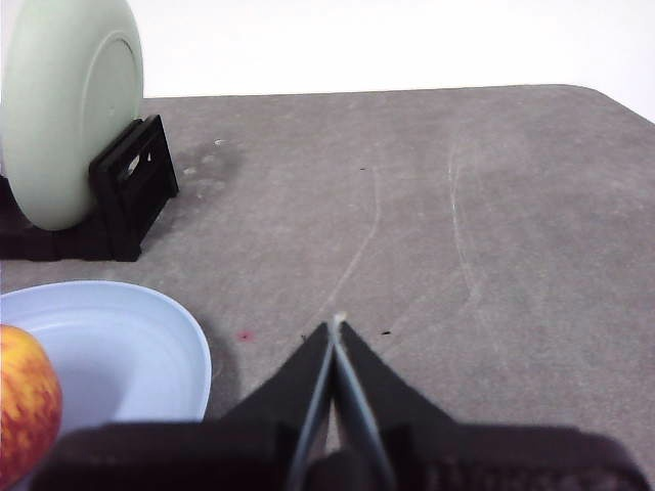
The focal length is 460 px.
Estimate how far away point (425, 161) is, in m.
0.498
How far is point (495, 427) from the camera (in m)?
0.058
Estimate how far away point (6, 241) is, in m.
0.354
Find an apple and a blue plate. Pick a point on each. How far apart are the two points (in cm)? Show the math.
Apple: pixel (24, 394), depth ≈ 19.2 cm
Blue plate: pixel (122, 337), depth ≈ 28.7 cm
Difference across the image ≈ 0.6 cm
Depth difference = 28.7 − 19.2 = 9.5 cm
Straight-line distance = √(difference across the image² + depth difference²) = √(0.6² + 9.5²) = 9.5 cm
